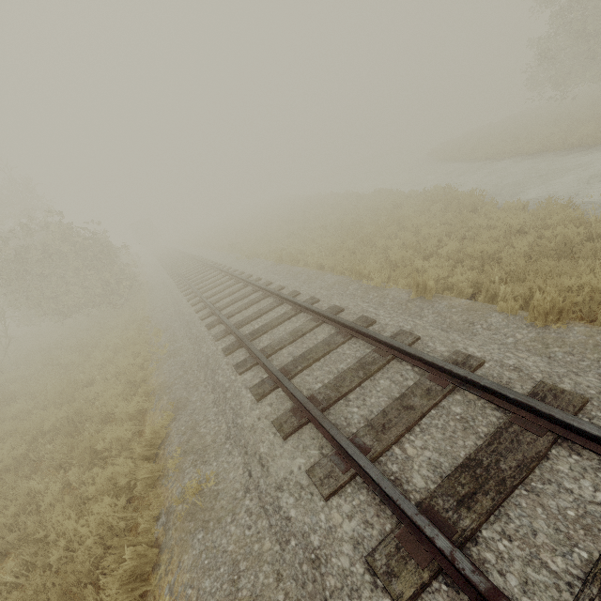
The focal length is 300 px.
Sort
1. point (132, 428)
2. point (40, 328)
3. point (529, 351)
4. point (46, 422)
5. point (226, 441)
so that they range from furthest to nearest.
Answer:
point (40, 328)
point (46, 422)
point (132, 428)
point (226, 441)
point (529, 351)

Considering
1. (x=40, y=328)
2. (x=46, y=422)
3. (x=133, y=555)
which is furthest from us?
(x=40, y=328)

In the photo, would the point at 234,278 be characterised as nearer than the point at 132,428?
No

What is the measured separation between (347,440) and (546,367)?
2.41 m

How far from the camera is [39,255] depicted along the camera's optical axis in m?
13.7

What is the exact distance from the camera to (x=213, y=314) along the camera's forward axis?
8.91 m

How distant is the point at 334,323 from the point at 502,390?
10.2 feet

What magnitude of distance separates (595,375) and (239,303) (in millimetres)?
7773

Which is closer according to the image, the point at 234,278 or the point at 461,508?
the point at 461,508

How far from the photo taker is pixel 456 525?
7.67 ft

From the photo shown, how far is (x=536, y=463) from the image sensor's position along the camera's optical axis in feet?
8.30

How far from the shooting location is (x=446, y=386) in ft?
11.6

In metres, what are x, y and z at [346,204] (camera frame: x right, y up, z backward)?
(3.02, 6.38, -19.91)

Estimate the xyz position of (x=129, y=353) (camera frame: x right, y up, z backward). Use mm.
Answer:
(-5191, -1607, -9102)

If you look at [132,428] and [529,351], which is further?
[132,428]

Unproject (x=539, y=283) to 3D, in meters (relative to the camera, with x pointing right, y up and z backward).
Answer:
(3.86, 0.28, -4.85)

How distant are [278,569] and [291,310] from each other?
4957mm

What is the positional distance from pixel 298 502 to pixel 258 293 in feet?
22.4

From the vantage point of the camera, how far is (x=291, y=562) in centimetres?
268

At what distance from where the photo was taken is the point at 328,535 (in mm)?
2654

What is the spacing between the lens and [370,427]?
11.2 ft

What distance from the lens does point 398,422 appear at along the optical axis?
3.35 metres

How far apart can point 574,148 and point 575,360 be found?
16.2m
